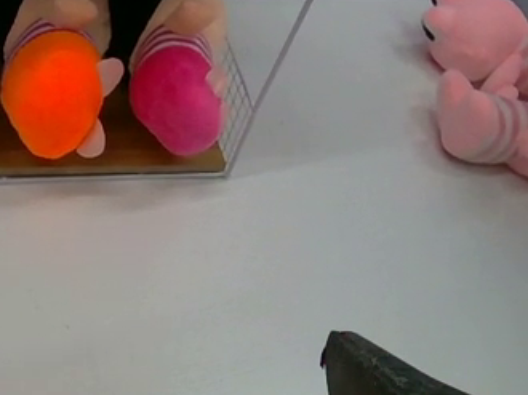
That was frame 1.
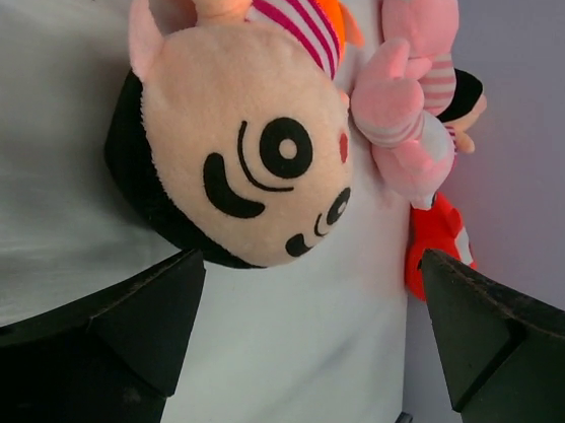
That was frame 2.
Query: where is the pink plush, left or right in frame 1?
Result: left
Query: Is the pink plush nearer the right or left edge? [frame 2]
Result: right
